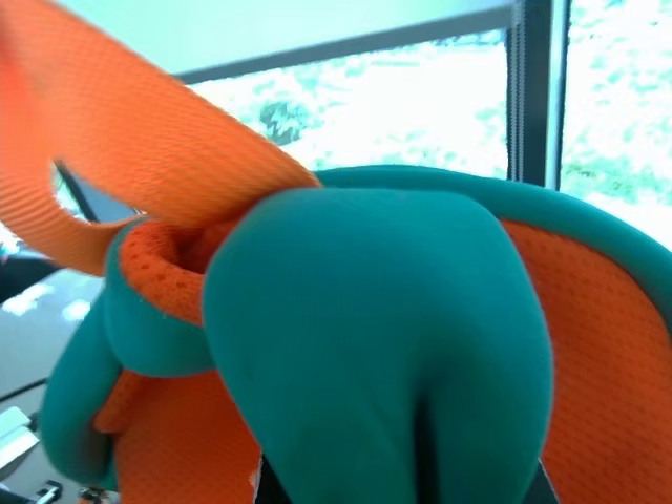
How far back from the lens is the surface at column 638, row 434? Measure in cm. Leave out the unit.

7.9

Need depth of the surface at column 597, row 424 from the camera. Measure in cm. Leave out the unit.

8.4

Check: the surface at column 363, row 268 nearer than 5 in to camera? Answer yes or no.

yes

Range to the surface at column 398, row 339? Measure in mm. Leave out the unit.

62

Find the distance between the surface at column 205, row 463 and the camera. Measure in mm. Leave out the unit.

97

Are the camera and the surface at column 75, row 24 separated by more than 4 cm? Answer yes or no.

yes

